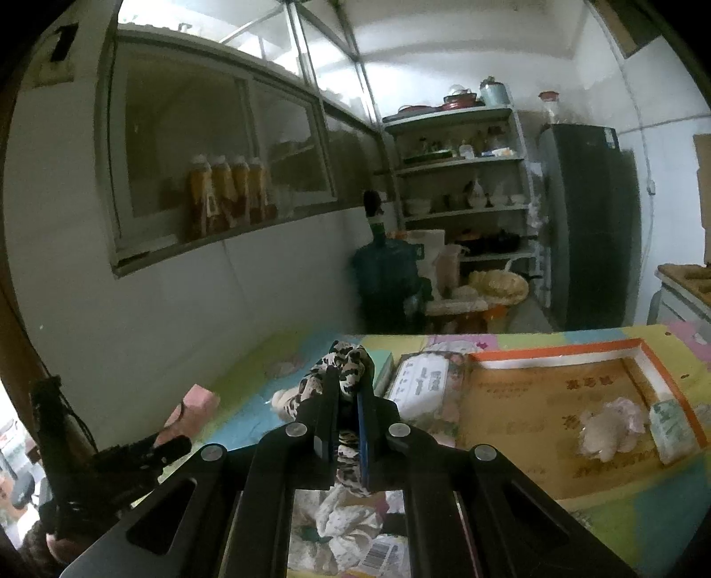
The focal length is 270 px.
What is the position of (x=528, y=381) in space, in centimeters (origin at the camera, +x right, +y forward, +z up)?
(23.5, 29.5, -10.1)

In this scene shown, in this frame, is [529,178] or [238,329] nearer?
[238,329]

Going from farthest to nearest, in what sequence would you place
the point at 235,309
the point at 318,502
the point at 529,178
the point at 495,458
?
the point at 529,178, the point at 235,309, the point at 318,502, the point at 495,458

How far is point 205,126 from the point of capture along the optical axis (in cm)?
55.0

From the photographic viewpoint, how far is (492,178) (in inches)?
68.78

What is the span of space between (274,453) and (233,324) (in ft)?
1.789

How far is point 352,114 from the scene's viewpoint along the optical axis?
147.4cm

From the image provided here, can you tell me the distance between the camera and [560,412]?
227 millimetres

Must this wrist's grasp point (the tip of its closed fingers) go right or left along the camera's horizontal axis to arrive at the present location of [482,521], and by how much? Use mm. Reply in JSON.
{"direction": "right", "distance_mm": 31}

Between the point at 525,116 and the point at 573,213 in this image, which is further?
the point at 525,116

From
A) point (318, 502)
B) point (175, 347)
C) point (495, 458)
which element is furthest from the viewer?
point (175, 347)

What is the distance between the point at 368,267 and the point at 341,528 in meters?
0.973

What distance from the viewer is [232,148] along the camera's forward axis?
25.60 inches

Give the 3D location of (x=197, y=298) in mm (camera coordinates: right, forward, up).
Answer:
(-296, 477, 11)

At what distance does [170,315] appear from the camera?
1.372 feet

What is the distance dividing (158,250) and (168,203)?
15.6 centimetres

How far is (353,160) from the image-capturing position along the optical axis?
5.078 ft

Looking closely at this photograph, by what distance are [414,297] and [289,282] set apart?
1.750ft

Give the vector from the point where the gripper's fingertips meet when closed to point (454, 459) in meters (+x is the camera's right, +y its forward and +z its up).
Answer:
(0.029, -0.063, -0.008)

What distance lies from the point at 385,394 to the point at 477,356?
0.149m

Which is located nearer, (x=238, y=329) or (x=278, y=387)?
(x=278, y=387)

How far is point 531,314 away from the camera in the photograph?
100.3 centimetres

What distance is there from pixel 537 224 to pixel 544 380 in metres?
1.722

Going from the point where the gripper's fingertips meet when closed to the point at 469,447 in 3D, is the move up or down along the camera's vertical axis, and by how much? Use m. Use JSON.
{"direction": "down", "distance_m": 0.111}

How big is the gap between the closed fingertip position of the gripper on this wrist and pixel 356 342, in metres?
0.408

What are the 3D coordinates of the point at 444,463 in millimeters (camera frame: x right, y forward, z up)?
(26, 62, -43)

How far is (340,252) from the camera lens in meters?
1.048
